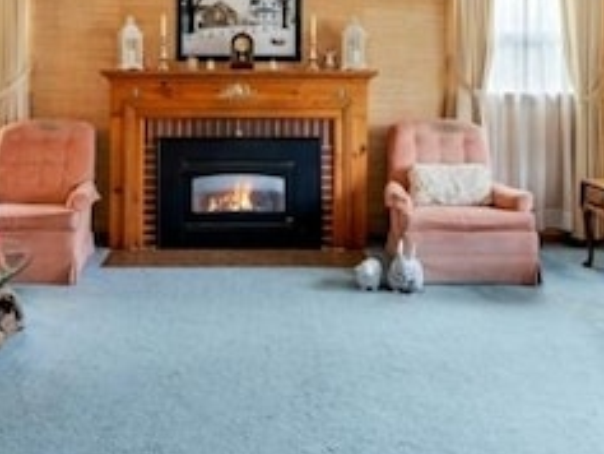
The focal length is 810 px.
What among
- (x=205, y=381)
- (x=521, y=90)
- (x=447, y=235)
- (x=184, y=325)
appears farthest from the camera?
(x=521, y=90)

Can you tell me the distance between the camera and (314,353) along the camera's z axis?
397 cm

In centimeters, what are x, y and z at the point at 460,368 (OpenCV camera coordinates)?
(71, 64, 381)

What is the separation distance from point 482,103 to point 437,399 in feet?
12.1

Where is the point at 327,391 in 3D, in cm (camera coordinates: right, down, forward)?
(10, 68, 347)

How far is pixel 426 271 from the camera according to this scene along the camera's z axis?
17.9 ft

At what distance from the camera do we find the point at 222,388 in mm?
3465

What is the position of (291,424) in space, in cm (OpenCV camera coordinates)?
(-5, 74, 311)

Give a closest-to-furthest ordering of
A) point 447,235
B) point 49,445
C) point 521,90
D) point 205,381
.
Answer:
point 49,445 < point 205,381 < point 447,235 < point 521,90

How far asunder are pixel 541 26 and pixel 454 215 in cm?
210

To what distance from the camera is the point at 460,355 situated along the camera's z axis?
13.1ft

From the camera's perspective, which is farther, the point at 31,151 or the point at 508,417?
the point at 31,151

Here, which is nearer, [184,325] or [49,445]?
[49,445]

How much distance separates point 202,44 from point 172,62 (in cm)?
29

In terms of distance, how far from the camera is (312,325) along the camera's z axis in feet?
14.6

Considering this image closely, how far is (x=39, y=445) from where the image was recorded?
287cm

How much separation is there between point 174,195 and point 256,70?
1.16 m

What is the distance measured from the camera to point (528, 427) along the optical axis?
3153 millimetres

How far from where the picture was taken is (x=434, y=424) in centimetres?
316

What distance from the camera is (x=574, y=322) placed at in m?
4.61

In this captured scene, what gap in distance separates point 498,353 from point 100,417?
6.39 ft

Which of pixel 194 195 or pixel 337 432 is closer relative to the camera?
pixel 337 432

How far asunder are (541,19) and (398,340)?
3.57 metres
